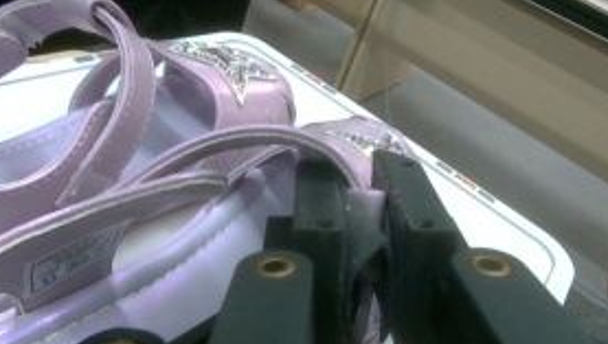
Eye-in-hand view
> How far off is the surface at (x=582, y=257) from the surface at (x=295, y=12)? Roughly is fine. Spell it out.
Five feet.
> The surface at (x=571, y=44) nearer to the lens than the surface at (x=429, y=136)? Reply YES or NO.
YES.
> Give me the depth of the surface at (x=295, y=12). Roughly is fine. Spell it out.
Eight feet.
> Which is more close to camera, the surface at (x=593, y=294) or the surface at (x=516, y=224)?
The surface at (x=516, y=224).
